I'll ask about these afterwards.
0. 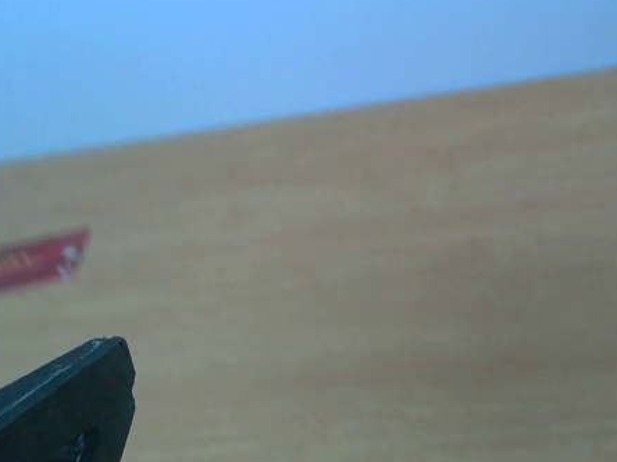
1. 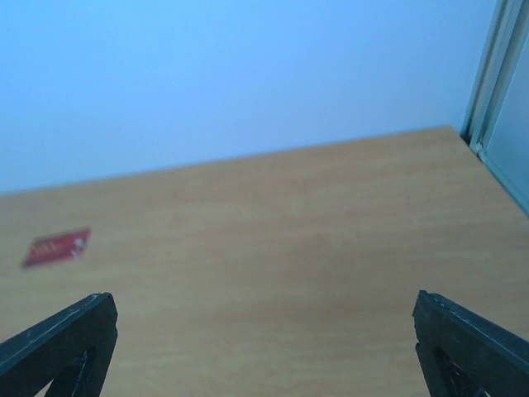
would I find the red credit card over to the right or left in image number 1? left
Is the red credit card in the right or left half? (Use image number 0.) left
